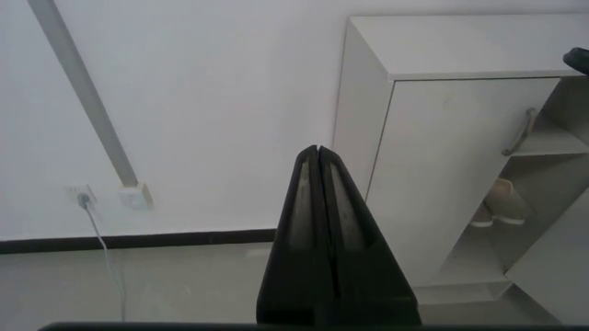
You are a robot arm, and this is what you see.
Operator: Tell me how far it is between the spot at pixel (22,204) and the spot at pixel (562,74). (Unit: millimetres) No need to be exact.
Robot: 1213 mm
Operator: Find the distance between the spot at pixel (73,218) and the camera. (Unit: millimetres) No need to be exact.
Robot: 885 mm
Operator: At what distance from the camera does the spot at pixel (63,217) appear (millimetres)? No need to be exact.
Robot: 879 mm
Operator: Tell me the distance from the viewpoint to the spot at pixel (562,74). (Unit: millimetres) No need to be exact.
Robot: 384 mm
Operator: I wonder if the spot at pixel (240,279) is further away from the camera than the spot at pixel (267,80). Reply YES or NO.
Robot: YES
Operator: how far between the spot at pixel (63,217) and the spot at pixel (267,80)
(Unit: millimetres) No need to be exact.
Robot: 743 mm
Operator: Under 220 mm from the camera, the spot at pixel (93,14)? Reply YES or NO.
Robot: NO
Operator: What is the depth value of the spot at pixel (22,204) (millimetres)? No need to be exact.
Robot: 836 mm
